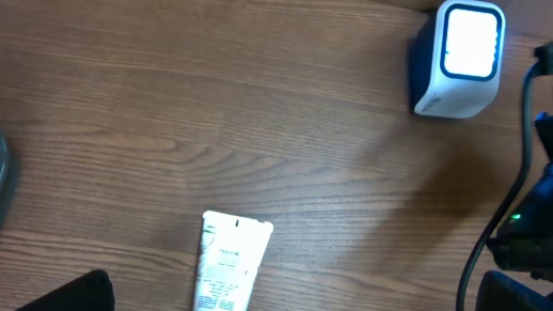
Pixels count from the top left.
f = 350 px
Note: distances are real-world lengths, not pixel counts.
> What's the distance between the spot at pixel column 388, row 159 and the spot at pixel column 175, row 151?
roughly 25.9 centimeters
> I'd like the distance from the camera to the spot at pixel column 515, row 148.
roughly 45.8 centimeters
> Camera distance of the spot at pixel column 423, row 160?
roughly 43.7 centimeters
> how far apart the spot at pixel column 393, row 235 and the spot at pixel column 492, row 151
roughly 18.8 centimeters
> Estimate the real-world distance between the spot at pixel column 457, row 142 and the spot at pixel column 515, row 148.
roughly 8.6 centimeters
